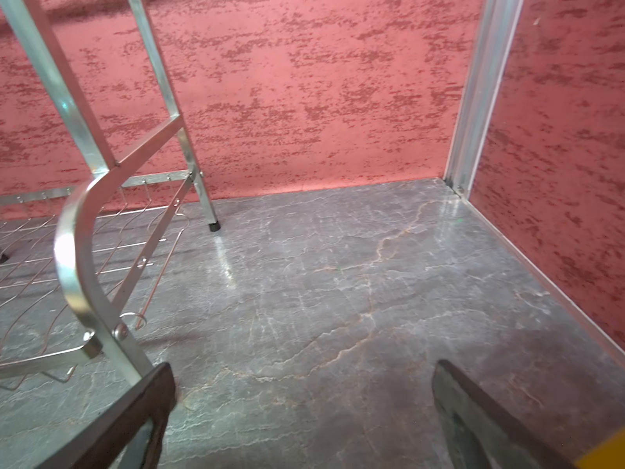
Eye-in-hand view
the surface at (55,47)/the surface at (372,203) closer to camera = surface at (55,47)
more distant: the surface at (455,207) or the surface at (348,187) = surface at (348,187)
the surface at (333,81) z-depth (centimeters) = 39
